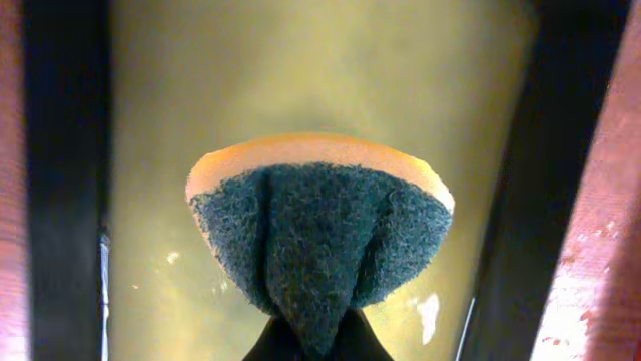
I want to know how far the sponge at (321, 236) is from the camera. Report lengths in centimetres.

Looks like 6.7 centimetres.

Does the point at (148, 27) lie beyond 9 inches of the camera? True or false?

False

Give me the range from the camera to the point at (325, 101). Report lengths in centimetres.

Close to 14.4 centimetres.

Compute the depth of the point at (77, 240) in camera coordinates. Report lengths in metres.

Maybe 0.141 metres.

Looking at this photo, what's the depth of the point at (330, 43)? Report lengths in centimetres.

It's 14.0 centimetres away.

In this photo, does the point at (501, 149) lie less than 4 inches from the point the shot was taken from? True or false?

False

